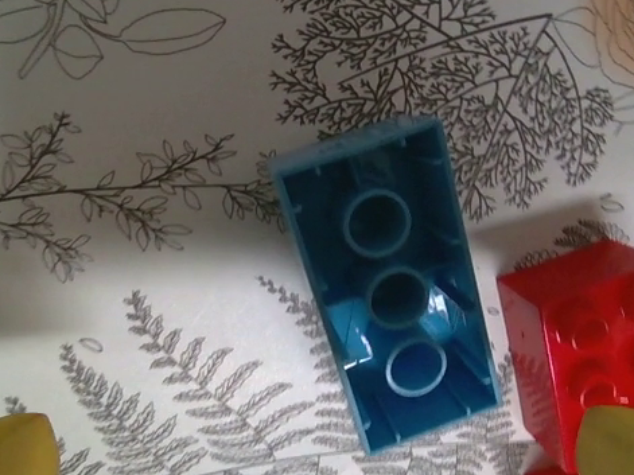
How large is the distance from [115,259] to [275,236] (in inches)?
1.39

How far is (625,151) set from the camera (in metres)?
0.129

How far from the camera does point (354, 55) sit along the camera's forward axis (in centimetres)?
11.1

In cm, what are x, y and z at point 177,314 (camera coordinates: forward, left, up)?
(11.9, 3.2, -1.8)

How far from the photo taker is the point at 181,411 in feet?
0.411

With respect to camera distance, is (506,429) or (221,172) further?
(506,429)

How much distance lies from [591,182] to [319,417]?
0.293 ft

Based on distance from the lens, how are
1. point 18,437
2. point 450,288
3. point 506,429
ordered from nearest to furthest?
point 18,437 < point 450,288 < point 506,429

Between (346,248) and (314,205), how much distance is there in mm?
12

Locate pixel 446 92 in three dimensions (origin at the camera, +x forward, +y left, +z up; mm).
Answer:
(117, -29, 32)

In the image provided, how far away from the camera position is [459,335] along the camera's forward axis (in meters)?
0.110

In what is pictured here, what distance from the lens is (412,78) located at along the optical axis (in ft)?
0.377

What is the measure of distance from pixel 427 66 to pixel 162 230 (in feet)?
0.223

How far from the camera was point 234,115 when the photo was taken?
4.33 inches

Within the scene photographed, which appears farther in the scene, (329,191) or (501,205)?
(501,205)

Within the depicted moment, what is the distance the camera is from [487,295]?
0.133 meters

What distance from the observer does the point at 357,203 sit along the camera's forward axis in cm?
9.7

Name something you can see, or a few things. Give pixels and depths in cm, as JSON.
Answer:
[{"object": "blue brick", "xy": [389, 281], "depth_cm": 10.6}]
